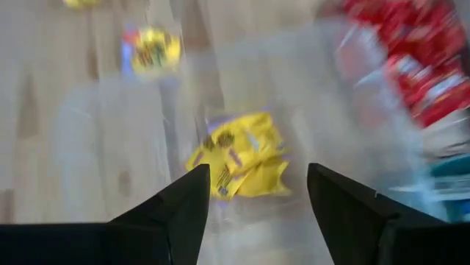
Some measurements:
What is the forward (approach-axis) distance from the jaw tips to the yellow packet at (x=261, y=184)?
Approximately 6.3 inches

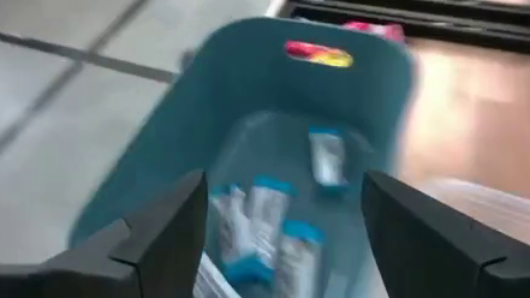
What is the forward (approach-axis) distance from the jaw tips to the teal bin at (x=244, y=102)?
Approximately 11.5 inches

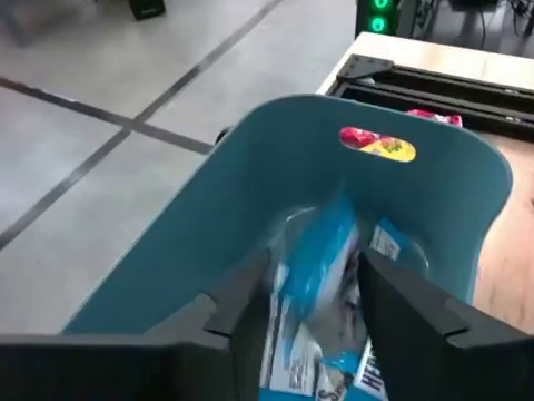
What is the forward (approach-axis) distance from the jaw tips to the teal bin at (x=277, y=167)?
Approximately 8.0 inches

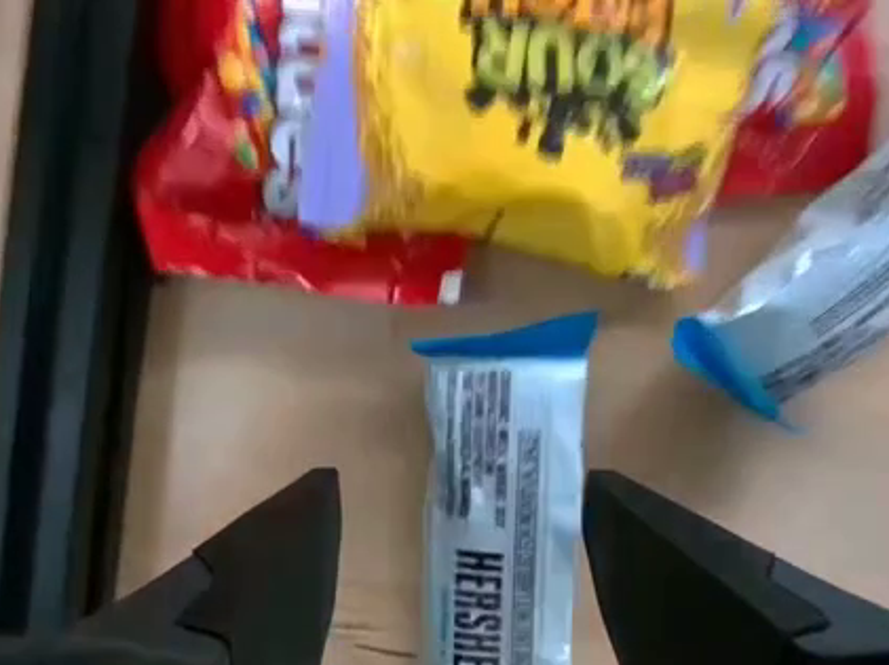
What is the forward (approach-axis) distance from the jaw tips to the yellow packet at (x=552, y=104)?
Approximately 1.0 inches

